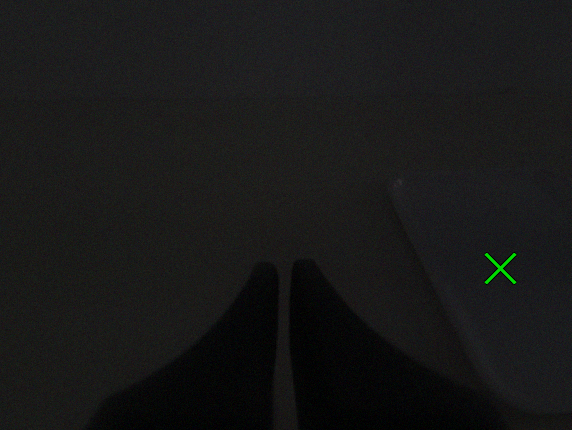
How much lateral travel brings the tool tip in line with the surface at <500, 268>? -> Measured left/right from the fingertips, the surface at <500, 268> sits 179 millimeters right.
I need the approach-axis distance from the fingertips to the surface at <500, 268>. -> Only counting the approach direction, the surface at <500, 268> is forward of the fingertip plane by 224 millimeters.
